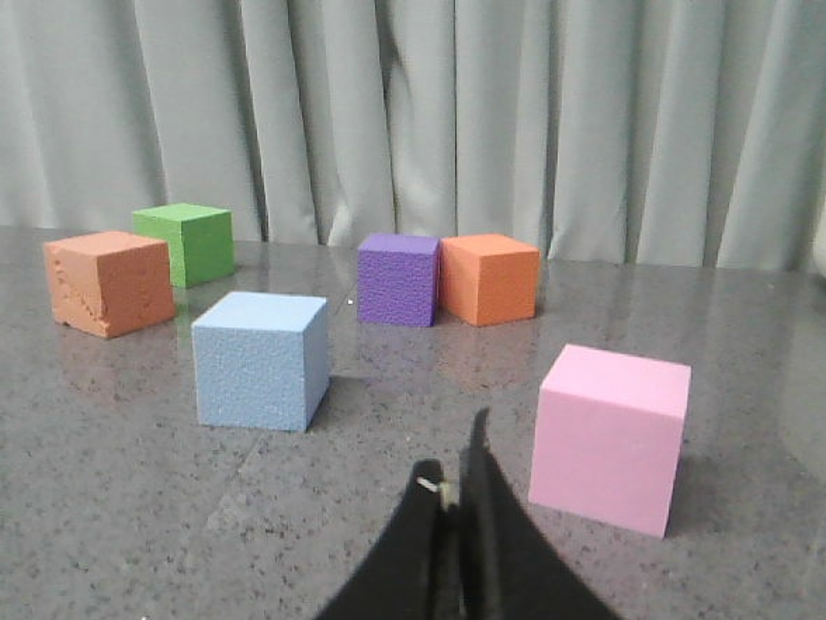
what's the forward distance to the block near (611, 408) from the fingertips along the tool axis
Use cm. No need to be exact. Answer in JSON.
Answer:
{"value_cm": 17}
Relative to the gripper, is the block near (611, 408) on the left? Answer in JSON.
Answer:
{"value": false}
